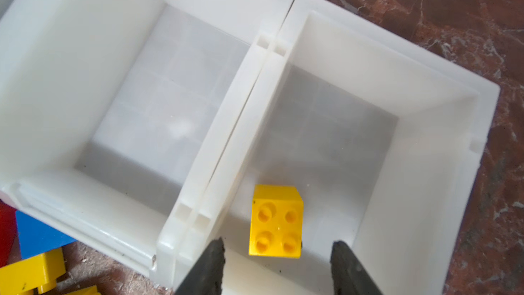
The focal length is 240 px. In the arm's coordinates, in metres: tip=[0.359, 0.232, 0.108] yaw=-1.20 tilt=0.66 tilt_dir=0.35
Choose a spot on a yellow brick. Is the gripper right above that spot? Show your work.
Yellow brick: at (276, 220)
Where the gripper would land: (269, 219)
Error right in the picture ≈ 0.004 m
Error up in the picture ≈ -0.001 m
Picture right, in the arm's axes = (cos(yaw), sin(yaw)) = (cos(-1.20), sin(-1.20)) = (0.362, -0.932)
Picture up, in the arm's axes = (-sin(yaw), cos(yaw)) = (0.932, 0.362)
Move = error right * picture right + error up * picture up = 0.004 * (0.362, -0.932) + (-0.001) * (0.932, 0.362) = (0.001, -0.004) m
Goal = tip + move = (0.359, 0.232) + (0.001, -0.004) = (0.360, 0.228) m
Length of the move = sqrt(0.001^2 + (-0.004)^2) = 0.004 m
Lined up (within 0.02 m)? 0.004 < 0.02, so yes
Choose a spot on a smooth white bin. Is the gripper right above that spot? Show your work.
Smooth white bin: at (433, 165)
Where the gripper would land: (269, 219)
Error right in the picture ≈ 0.095 m
Error up in the picture ≈ 0.031 m
Picture right, in the arm's axes = (cos(yaw), sin(yaw)) = (cos(-1.20), sin(-1.20)) = (0.362, -0.932)
Picture up, in the arm's axes = (-sin(yaw), cos(yaw)) = (0.932, 0.362)
Move = error right * picture right + error up * picture up = 0.095 * (0.362, -0.932) + 0.031 * (0.932, 0.362) = (0.063, -0.077) m
Goal = tip + move = (0.359, 0.232) + (0.063, -0.077) = (0.422, 0.155) m
Length of the move = sqrt(0.063^2 + (-0.077)^2) = 0.099 m
Lined up (within 0.02 m)? 0.099 >= 0.02, so no
